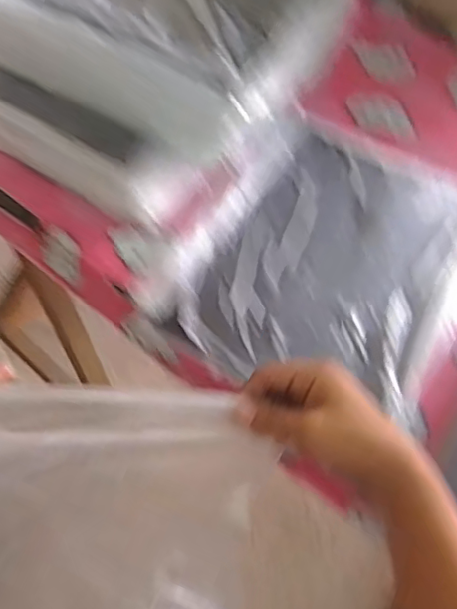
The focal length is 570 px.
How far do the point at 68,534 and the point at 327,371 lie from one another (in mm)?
236

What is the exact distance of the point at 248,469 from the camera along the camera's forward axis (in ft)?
1.365

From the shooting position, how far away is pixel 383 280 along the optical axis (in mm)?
675

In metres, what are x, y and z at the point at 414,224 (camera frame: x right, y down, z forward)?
(0.218, -0.091, 0.734)

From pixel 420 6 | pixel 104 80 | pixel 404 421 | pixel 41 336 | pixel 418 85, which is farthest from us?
pixel 41 336

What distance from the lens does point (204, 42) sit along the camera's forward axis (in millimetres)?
688

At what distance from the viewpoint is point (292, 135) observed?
30.81 inches

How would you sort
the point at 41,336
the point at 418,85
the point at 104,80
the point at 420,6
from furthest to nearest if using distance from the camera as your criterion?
the point at 41,336 → the point at 420,6 → the point at 418,85 → the point at 104,80

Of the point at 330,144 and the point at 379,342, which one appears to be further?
the point at 330,144

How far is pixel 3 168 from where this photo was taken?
739 mm

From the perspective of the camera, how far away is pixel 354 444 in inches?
14.40

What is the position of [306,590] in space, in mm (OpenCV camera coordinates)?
(188, 682, 1320)

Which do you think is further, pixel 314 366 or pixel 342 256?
pixel 342 256

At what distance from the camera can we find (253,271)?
2.161 ft

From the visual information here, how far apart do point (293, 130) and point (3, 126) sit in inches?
14.15

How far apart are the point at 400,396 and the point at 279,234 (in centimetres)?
23.3

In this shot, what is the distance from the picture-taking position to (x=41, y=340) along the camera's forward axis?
4.391ft

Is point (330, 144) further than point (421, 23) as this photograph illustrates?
No

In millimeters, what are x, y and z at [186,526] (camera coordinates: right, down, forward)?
(-32, 173, 427)

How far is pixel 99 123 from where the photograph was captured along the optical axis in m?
0.669

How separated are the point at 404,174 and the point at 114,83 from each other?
0.377 metres

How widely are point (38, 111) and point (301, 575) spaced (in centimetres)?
117.2

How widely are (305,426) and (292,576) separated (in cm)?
115.0
